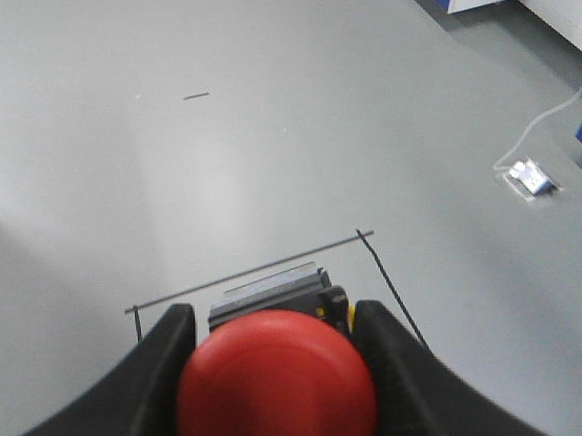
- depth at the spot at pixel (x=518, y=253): 1.34 m
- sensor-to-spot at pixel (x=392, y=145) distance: 1.59 m
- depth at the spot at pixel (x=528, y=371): 1.15 m
